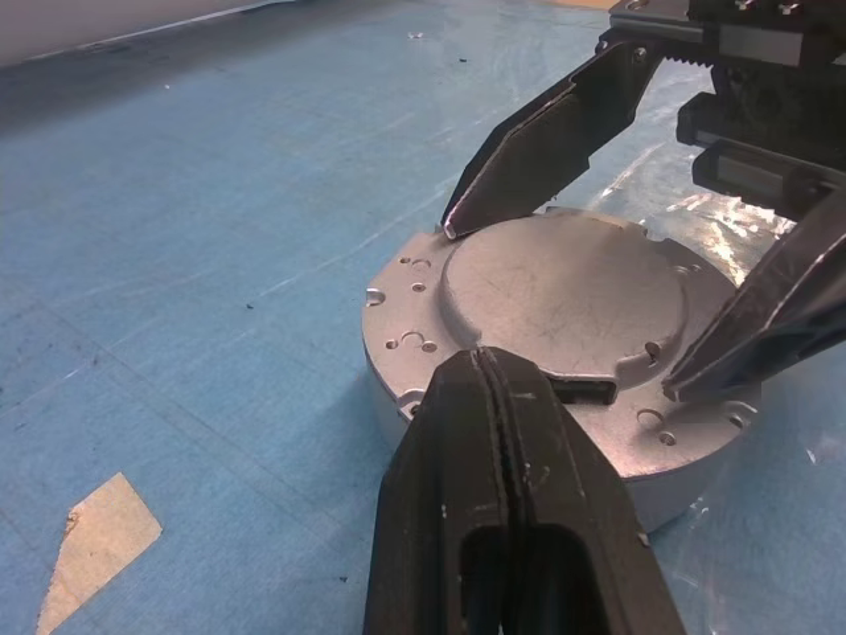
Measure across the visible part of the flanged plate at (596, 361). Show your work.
True size ≈ 8.8 cm
Opposite edges: (370, 287), (754, 413)
Size in pixels = √((754 − 370)² + (413 − 287)²) = 404 px
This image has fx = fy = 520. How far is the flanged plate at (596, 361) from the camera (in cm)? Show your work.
Depth = focal length × true size / size in pixels = 520 × 8.8 / 404 = 11.3 cm
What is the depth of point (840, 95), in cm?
10.9
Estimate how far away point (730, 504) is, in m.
0.12
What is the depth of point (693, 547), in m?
0.12
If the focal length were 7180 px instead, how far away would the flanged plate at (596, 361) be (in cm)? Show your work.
Depth = focal length × true size / size in pixels = 7180 × 8.8 / 404 = 156.4 cm
